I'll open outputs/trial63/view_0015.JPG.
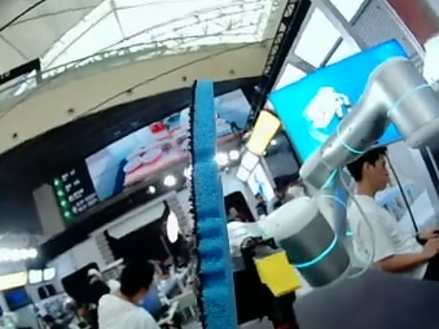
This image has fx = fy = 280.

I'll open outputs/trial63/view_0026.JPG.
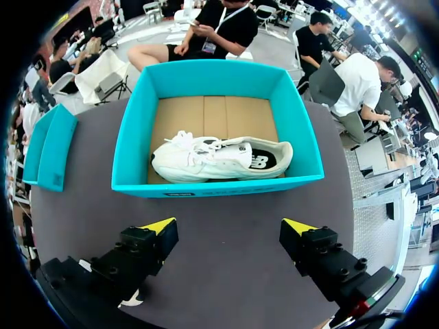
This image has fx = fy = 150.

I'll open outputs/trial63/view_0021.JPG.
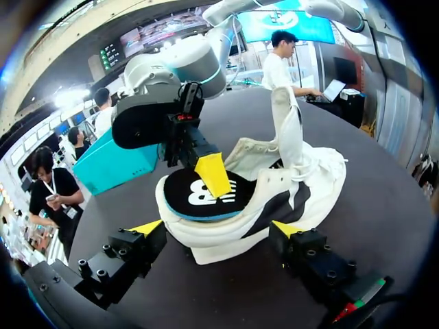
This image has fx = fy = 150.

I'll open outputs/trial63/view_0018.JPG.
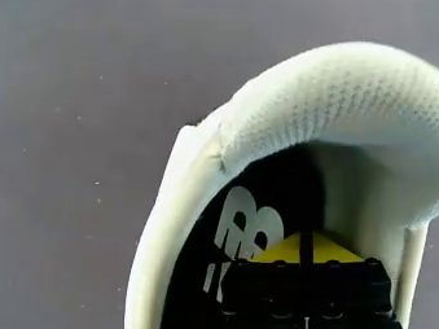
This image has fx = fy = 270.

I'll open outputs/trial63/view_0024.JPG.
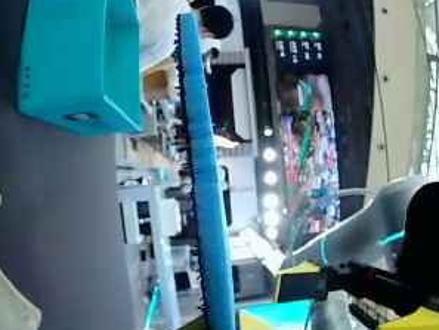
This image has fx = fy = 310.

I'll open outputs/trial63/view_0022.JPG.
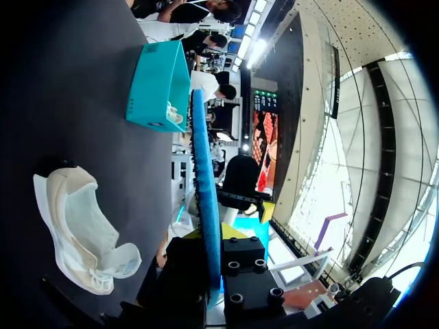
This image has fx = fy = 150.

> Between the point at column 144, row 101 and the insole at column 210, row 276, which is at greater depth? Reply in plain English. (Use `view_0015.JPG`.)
The point at column 144, row 101, it's more distant.
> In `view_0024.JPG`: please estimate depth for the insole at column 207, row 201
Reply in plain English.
0.08 metres from the camera.
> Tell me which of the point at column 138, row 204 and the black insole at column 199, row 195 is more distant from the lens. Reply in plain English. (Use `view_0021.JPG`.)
The point at column 138, row 204 is farther.
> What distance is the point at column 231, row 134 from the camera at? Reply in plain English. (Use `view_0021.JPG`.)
0.43 metres from the camera.
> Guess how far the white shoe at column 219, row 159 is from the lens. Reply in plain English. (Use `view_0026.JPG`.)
0.24 metres from the camera.
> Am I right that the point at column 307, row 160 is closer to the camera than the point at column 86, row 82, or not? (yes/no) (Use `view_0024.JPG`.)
No
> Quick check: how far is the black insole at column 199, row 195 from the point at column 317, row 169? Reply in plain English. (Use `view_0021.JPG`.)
Straight line: 0.14 metres.
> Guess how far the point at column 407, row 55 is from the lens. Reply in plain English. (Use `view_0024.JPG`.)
I'd say 4.83 metres.
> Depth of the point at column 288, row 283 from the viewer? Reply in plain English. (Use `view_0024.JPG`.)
Roughly 0.19 metres.
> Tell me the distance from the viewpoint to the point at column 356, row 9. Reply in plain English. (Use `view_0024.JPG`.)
5.49 metres from the camera.
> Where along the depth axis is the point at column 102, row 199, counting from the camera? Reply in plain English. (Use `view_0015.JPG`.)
About 6.00 metres from the camera.
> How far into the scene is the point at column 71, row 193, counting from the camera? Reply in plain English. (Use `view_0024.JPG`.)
The depth is 0.60 metres.
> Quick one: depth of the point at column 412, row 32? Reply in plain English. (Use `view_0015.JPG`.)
About 1.78 metres from the camera.
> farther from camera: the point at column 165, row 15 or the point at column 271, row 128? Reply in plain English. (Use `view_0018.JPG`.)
The more distant is the point at column 165, row 15.
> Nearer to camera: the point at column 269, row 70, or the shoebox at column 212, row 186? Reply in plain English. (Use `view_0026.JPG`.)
The shoebox at column 212, row 186 is closer to the camera.
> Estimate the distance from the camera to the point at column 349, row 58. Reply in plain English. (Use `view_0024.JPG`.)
It's about 5.95 metres away.
